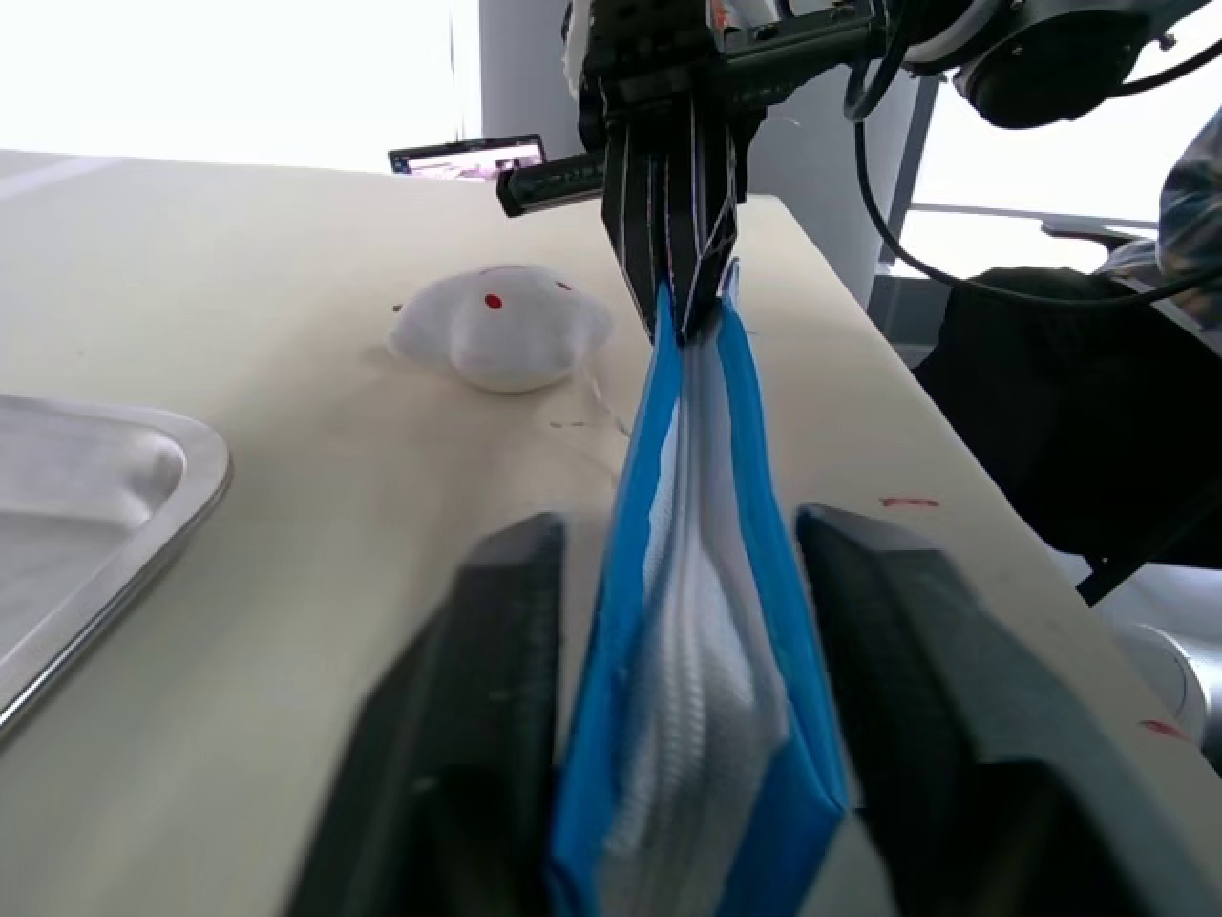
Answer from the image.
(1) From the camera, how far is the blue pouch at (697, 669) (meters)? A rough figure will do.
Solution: 0.08 meters from the camera.
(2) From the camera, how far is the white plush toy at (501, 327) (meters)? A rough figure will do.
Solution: 0.30 meters from the camera.
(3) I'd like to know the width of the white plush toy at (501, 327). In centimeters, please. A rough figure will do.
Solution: I'd estimate 5 centimeters.
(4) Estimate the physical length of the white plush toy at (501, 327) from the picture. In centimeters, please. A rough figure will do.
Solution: I'd put the white plush toy at (501, 327) at 9 centimeters.
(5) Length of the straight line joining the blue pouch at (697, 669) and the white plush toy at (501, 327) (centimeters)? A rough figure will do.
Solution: Somewhere around 24 centimeters.
